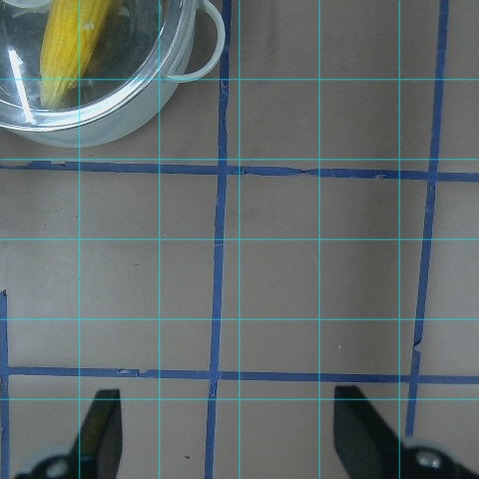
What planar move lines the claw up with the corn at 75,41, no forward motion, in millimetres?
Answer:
116 mm to the left and 210 mm up
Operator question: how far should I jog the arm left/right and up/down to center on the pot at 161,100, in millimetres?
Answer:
42 mm to the left and 165 mm up
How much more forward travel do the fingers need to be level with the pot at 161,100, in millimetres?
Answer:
297 mm
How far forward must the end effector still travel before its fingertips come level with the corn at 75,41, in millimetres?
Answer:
270 mm
